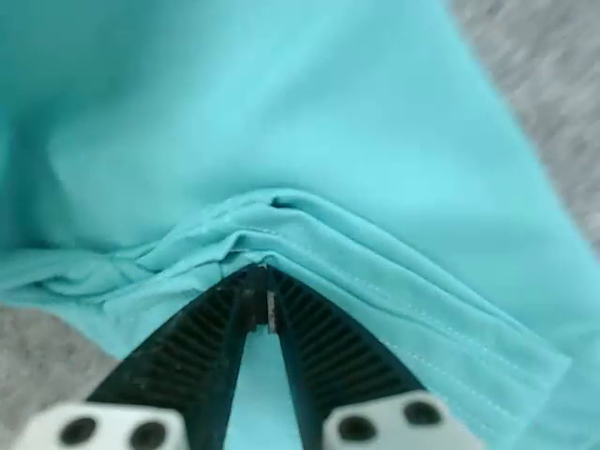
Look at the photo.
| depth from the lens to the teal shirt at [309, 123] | 12 centimetres |
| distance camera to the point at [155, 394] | 8 centimetres |
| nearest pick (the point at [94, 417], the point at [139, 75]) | the point at [94, 417] |
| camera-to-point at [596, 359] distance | 13 centimetres |
